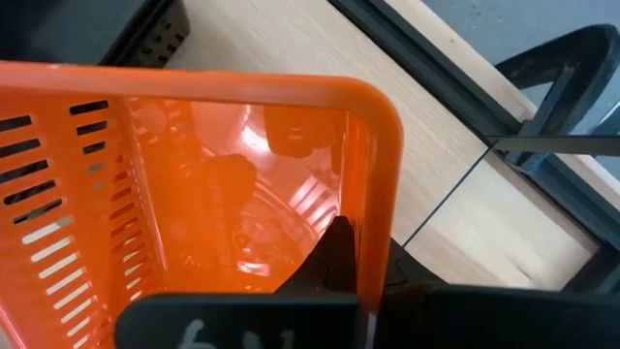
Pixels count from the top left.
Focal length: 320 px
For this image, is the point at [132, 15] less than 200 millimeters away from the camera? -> yes
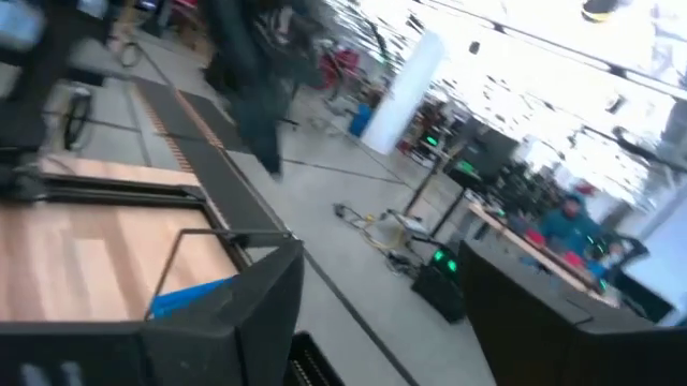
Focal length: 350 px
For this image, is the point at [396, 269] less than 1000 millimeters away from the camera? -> no
